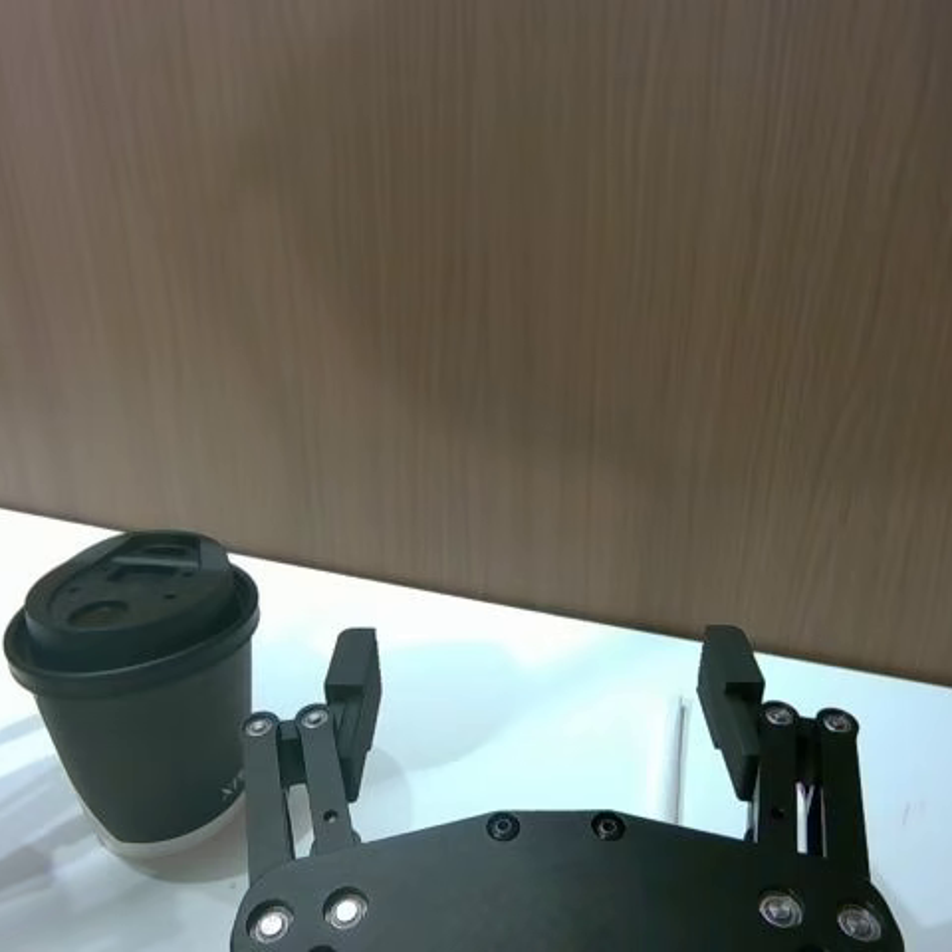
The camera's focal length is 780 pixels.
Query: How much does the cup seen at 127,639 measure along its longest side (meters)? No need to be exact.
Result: 0.12 meters
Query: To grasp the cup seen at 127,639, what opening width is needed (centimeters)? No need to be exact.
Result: 8 centimeters
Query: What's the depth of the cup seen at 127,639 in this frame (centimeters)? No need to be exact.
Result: 26 centimeters
